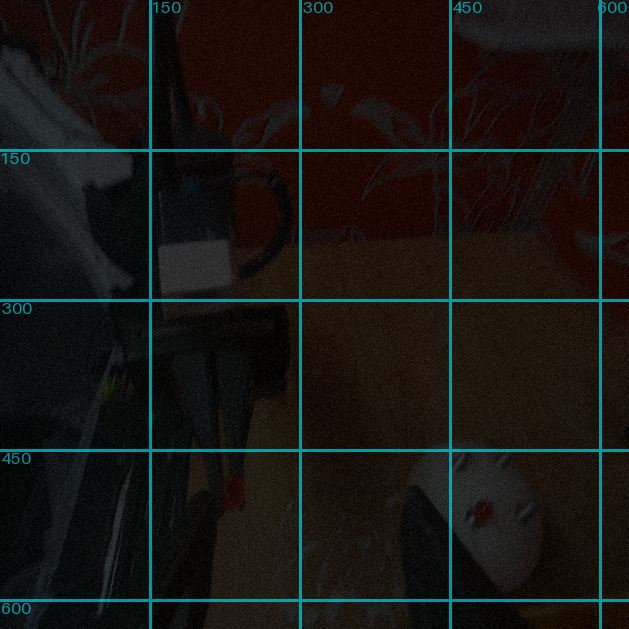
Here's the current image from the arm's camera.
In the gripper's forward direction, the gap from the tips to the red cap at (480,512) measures 11.9 cm.
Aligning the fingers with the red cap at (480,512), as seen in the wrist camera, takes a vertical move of 17.1 cm down.
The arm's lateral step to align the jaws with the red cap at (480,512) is 13.3 cm to the right.
